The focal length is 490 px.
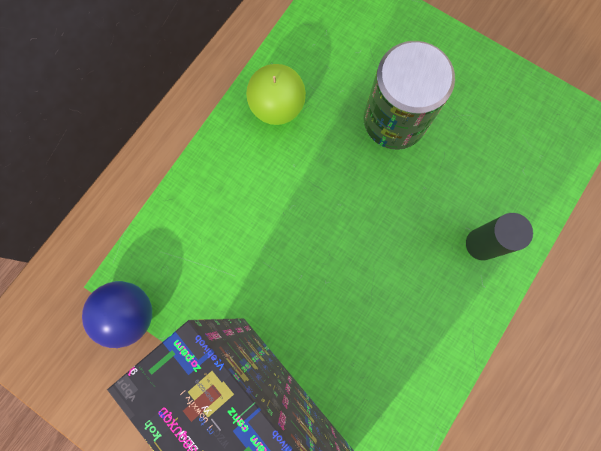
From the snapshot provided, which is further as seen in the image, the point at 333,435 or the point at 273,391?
the point at 333,435

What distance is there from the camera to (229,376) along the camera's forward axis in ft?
0.848

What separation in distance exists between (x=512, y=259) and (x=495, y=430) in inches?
7.11

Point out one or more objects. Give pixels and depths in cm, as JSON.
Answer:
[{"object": "can", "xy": [408, 94], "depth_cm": 45.5}, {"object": "cylinder", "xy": [499, 237], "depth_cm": 45.9}, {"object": "ball", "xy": [116, 314], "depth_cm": 46.3}]

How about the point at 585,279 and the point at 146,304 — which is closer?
the point at 146,304

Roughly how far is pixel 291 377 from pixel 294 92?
29.6 centimetres

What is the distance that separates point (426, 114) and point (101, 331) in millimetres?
371

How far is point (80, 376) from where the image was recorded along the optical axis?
517 millimetres

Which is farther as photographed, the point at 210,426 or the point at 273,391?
the point at 273,391

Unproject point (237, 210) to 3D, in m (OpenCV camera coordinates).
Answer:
(-0.070, -0.017, 0.548)

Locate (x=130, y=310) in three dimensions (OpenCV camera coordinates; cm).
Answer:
(-16.4, 8.1, 46.9)

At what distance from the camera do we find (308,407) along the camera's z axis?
43.6cm

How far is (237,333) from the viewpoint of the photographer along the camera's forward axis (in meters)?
0.395

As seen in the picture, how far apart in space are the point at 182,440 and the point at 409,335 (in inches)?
12.74

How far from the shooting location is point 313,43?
58.5 centimetres

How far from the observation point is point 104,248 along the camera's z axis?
0.542 m

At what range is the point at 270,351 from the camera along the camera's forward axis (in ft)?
1.681

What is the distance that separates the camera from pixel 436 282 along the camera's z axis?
53.3 cm
